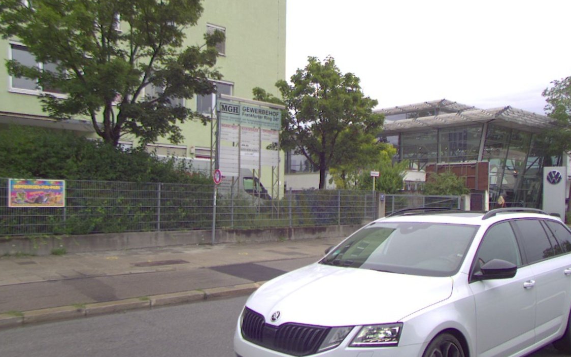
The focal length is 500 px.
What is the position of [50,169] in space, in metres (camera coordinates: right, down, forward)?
(-5.55, -0.20, 11.74)

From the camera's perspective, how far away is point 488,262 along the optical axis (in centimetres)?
411

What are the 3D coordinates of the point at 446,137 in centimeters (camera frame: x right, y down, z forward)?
(1449, -352, 4626)

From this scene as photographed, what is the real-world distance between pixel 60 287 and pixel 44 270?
159 cm

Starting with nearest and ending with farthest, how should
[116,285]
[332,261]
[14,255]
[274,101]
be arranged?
[332,261] → [116,285] → [14,255] → [274,101]

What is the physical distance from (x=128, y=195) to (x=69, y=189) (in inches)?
57.8

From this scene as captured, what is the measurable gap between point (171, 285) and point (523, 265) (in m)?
5.78

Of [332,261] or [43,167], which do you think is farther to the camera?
[43,167]

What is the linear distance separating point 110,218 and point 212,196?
3.24m

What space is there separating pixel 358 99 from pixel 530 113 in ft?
73.0

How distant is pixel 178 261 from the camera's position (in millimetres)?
10963

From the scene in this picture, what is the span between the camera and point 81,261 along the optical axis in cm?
1039

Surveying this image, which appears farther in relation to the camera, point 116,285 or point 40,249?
point 40,249

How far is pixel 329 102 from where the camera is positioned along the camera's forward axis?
749 inches

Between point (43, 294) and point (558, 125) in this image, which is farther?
point (558, 125)

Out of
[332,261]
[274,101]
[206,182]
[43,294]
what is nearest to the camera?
[332,261]

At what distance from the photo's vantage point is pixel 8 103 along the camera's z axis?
770 inches

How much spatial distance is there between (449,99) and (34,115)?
39.3 meters

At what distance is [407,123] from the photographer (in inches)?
1542

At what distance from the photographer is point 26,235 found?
36.2 ft

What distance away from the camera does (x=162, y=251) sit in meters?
12.5

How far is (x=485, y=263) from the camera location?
483cm

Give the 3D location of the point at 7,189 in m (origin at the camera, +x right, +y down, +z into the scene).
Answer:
(-6.16, 0.23, 10.96)
